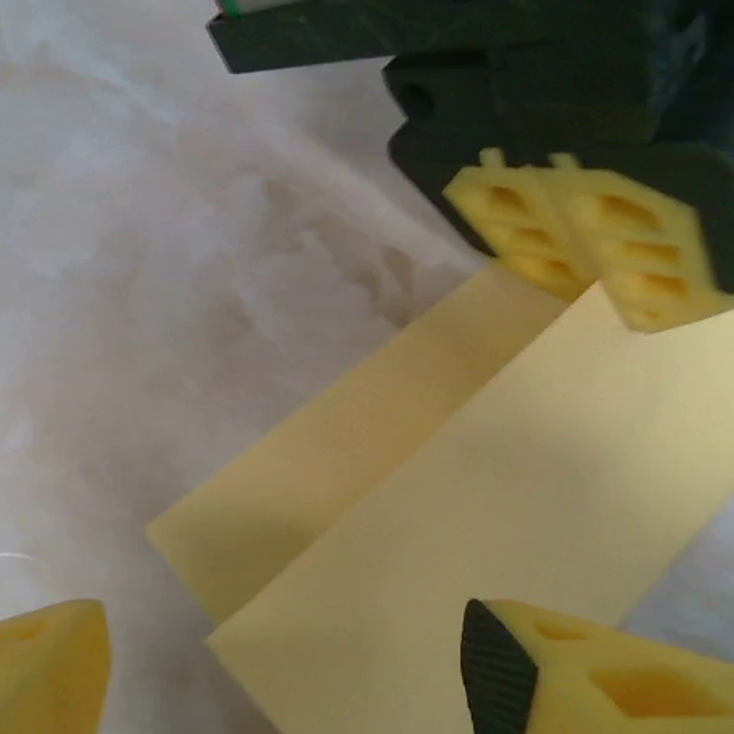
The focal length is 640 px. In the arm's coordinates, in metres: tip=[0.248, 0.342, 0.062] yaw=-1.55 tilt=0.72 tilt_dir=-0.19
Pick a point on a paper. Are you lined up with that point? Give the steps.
Paper: pixel (256, 515)
Going straight down, the gripper lands at: (247, 605)
Offset right in the image ≈ 0.002 m
Offset up in the image ≈ 0.020 m
Image right, in the arm's axes = (cos(yaw), sin(yaw)) = (cos(-1.55), sin(-1.55)) = (0.021, -1.000)
Image up, in the arm's axes = (-sin(yaw), cos(yaw)) = (1.000, 0.021)
Move = offset right × image right + offset up × image up = 0.002 × (0.021, -1.000) + 0.020 × (1.000, 0.021) = (0.020, -0.002) m
Goal = tip + move = (0.248, 0.342) + (0.020, -0.002) = (0.268, 0.340) m
Distance to move = √(0.020² + (-0.002)²) = 0.02010 m
Lined up (within 0.02 m)? 0.02010 ≥ 0.02, so no
